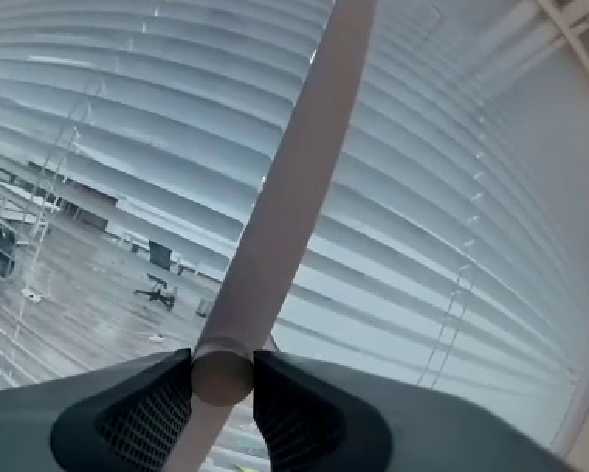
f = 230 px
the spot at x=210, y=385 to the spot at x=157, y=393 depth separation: 2.4 centimetres.
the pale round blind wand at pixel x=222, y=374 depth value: 8.8 centimetres.
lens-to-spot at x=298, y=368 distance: 8.3 centimetres.
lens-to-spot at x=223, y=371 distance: 8.8 centimetres.
